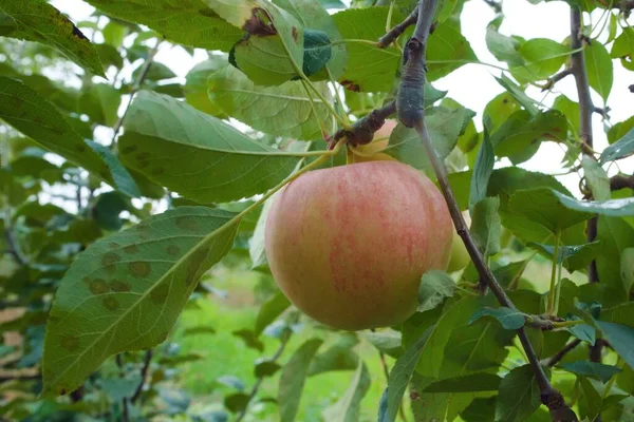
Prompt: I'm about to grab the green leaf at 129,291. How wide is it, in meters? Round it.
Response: 0.05 meters.

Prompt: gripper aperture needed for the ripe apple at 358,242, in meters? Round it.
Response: 0.08 meters.

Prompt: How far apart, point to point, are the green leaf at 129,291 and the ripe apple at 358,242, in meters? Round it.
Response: 0.10 meters.

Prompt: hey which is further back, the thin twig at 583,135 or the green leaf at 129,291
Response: The thin twig.

